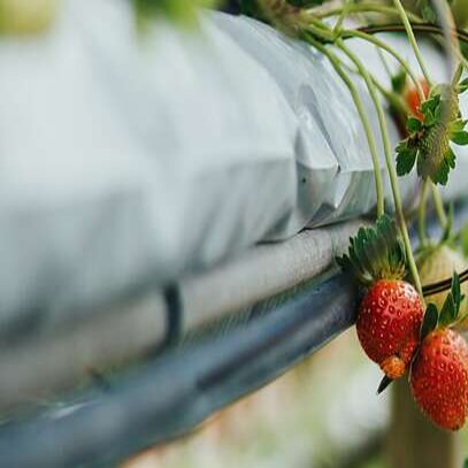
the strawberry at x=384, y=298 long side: 5.0 cm.
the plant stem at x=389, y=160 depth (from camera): 56.0 cm.
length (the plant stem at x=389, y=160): 9.2 cm.
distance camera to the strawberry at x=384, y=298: 55.3 cm.
